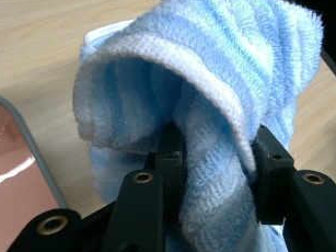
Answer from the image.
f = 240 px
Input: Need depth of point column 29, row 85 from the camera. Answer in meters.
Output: 0.304 meters.
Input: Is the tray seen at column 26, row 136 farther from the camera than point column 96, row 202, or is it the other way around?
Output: Point column 96, row 202.
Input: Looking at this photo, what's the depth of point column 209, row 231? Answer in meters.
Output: 0.073 meters.
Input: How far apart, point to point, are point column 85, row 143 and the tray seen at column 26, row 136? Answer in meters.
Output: 0.076 meters.
